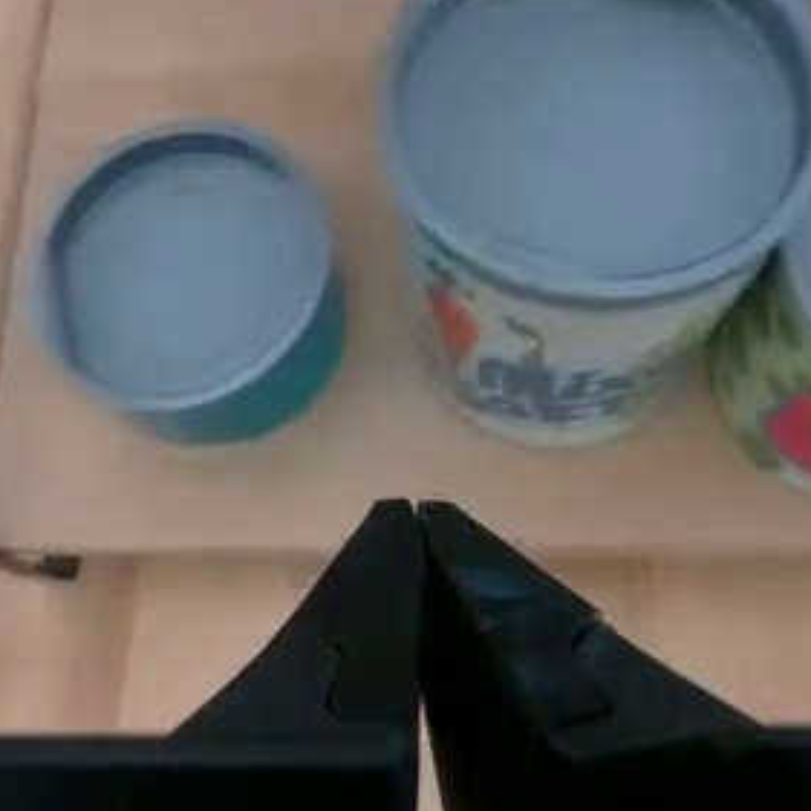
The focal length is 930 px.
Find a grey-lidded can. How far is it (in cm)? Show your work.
Location: (189, 307)
Endpoints: (41, 319), (334, 254)
Size in the image = √((334 − 41)² + (319 − 254)²) = 300 px
Real size ≈ 6.0 cm
Depth = focal length × real size / size in the image = 930 × 6.0 / 300 = 18.6 cm
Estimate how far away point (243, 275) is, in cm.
18.9
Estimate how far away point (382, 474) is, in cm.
20.7
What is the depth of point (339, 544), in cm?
20.4
